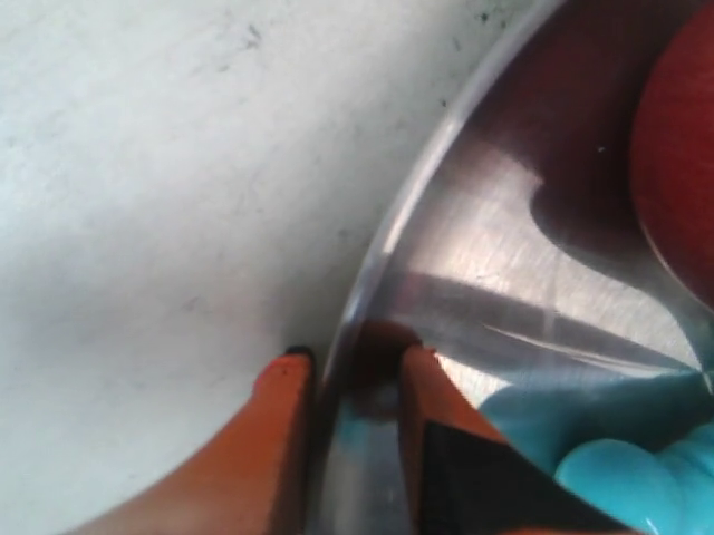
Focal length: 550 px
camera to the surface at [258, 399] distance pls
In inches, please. The depth is 3.6 in.
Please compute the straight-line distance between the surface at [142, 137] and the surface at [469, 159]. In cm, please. Approximately 6.3 cm.
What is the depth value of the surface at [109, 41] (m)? Approximately 0.089 m.
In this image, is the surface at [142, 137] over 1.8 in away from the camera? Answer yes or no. Yes
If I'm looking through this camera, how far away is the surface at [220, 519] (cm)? 6.0 cm, roughly.
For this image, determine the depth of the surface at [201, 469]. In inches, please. Close to 2.8 in.
